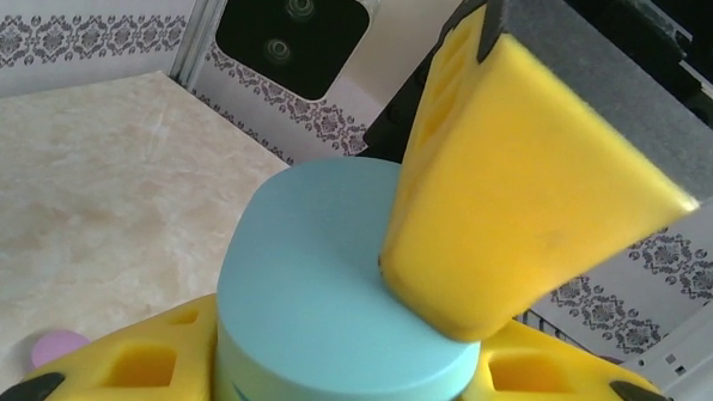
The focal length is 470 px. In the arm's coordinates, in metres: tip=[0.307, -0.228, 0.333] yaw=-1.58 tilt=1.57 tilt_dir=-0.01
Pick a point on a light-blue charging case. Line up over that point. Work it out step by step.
Light-blue charging case: at (328, 296)
Spot straight below the gripper: (335, 327)
Offset right in the image ≈ -0.012 m
Offset up in the image ≈ -0.016 m (measured parallel to the ground, though from here the point appears above the landing spot)
Image right, in the arm's axes = (cos(yaw), sin(yaw)) = (cos(-1.58), sin(-1.58)) = (-0.009, -1.000)
Image up, in the arm's axes = (-sin(yaw), cos(yaw)) = (1.000, -0.009)
Move = offset right × image right + offset up × image up = -0.012 × (-0.009, -1.000) + (-0.016) × (1.000, -0.009) = (-0.016, 0.012) m
Target = tip + move = (0.307, -0.228) + (-0.016, 0.012) = (0.291, -0.216) m
Distance to move = √((-0.016)² + 0.012²) = 0.02000 m
Lined up before the move (within 0.02 m)? 0.02000 ≥ 0.02, so no
